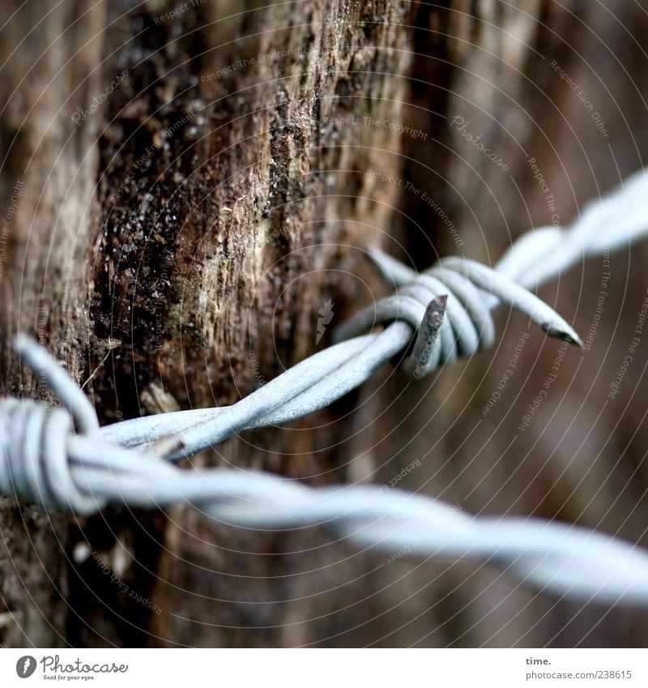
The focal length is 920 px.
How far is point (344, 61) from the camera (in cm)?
11.6
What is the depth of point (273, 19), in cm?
11.2
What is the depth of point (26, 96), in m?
0.12
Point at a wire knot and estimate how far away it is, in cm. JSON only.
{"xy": [449, 310], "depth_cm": 10.2}
